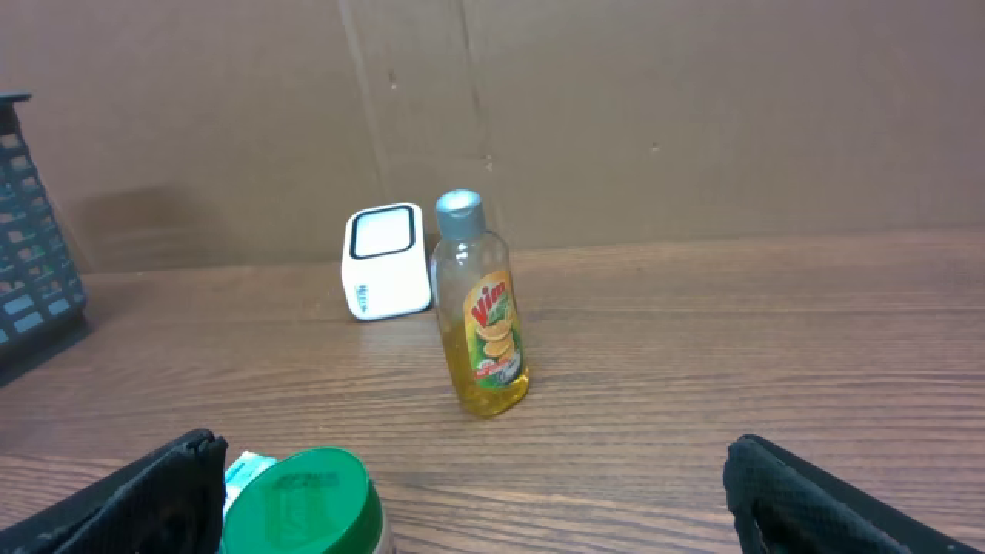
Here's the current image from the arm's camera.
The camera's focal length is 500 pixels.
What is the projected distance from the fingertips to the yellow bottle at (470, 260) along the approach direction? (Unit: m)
0.232 m.
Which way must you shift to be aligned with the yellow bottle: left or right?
Left.
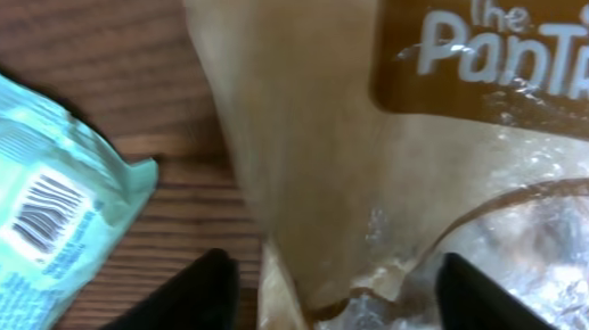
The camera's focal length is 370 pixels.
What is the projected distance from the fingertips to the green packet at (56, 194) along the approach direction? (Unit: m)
0.014 m.
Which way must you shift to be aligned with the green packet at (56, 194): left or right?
Left.
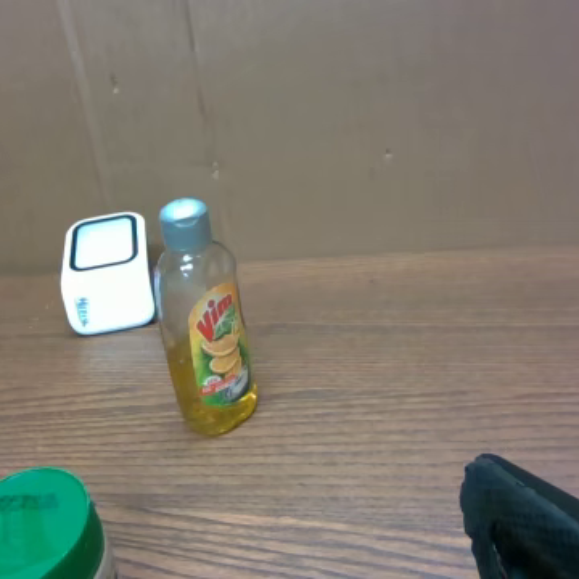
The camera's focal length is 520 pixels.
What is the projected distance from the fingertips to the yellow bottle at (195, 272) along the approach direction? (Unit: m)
0.232 m.
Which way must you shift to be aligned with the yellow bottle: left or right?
Left.
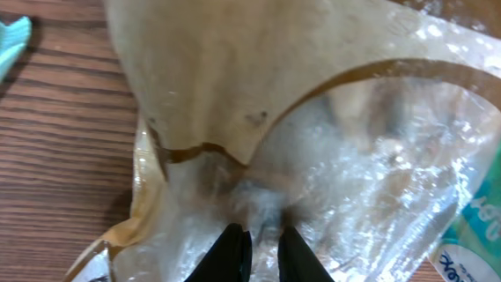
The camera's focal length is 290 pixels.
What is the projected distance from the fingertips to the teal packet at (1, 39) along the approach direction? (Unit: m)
0.023 m.
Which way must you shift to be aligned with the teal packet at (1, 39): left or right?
Left.
